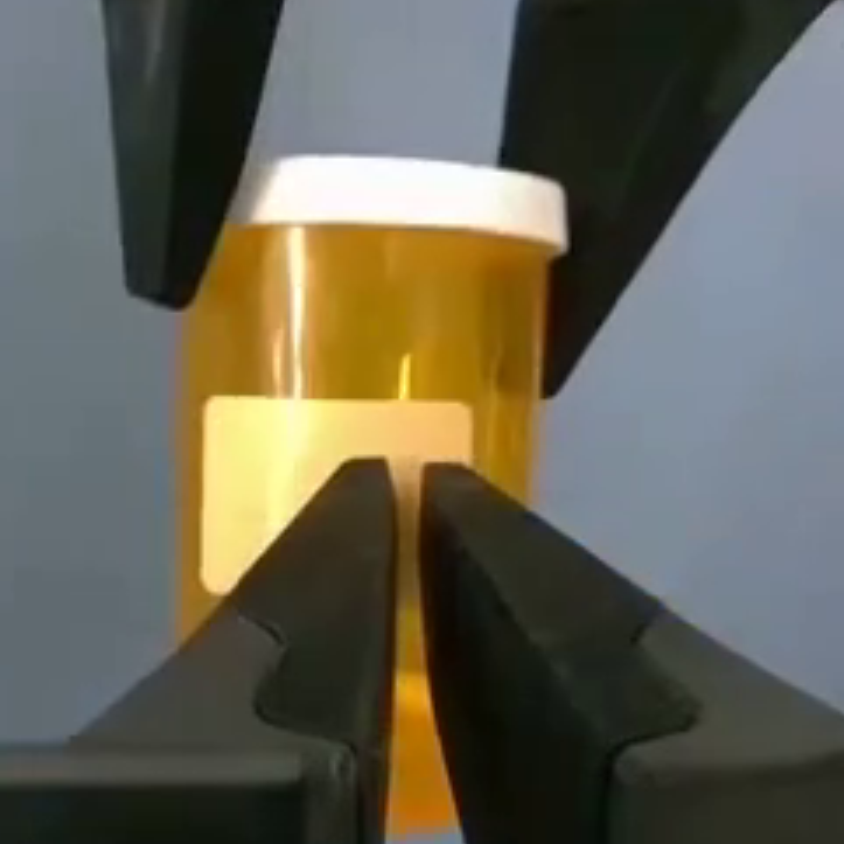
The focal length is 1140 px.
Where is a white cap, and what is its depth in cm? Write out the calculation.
Position in the image: (306, 190)
Edge pixels: (246, 182), (566, 214)
Span in the image = √((566 - 246)² + (214 - 182)²) = 322 px
True span ≈ 3.3 cm
Depth = focal length × true span / span in the image = 1140 × 3.3 / 322 = 11.7 cm
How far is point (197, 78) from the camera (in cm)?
10.6
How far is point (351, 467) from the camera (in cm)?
10.2
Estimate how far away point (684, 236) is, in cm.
31.1
